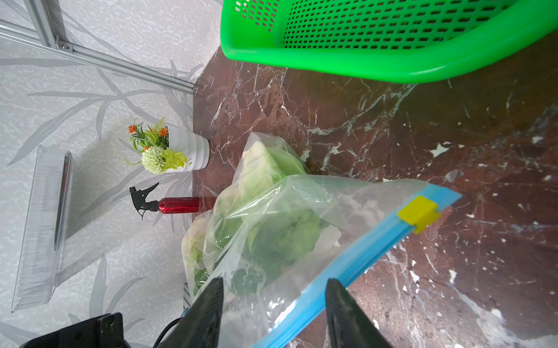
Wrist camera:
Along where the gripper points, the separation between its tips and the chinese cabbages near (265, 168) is 6.7 inches.
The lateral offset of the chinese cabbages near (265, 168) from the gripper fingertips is 0.5 inches left.
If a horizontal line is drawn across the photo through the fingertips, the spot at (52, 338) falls below it.
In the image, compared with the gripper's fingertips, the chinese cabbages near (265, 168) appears higher.
